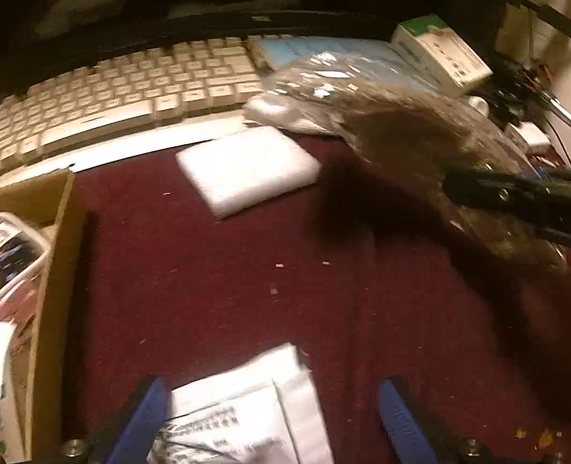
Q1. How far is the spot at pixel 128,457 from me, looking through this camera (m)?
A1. 0.067m.

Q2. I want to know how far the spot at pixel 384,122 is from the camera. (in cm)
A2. 14.0cm.

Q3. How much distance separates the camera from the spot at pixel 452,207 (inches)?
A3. 6.4in.

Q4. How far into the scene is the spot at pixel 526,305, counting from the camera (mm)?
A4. 170mm.

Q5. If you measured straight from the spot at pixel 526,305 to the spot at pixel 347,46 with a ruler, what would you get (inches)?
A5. 12.5in.

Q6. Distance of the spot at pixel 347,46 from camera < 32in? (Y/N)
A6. Y.

